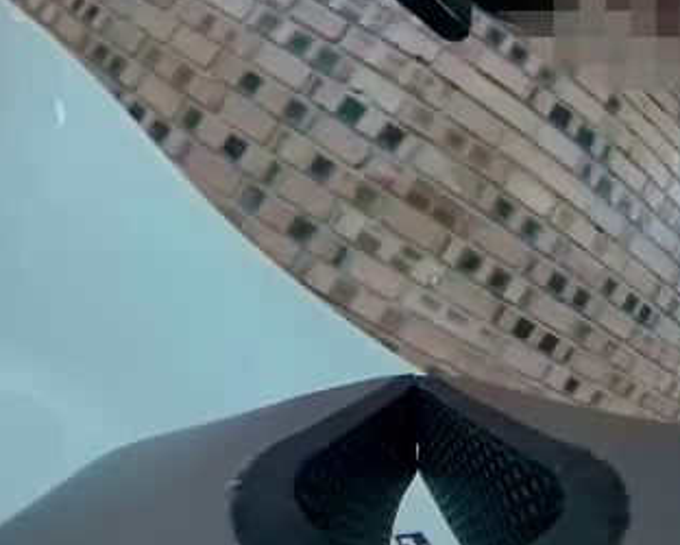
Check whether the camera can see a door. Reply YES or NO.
NO.

Between the surface at column 489, row 328 and the surface at column 245, row 51, how far is it? Use cm. Answer in a sentence.
In the real scene, the surface at column 245, row 51 and the surface at column 489, row 328 are separated by 69.6 centimeters, point to point.

Where in the image do you see a brick wall, and how far from the camera (in cm)? Answer "n/a" if you can't see it.
column 423, row 53, 48.5 centimeters

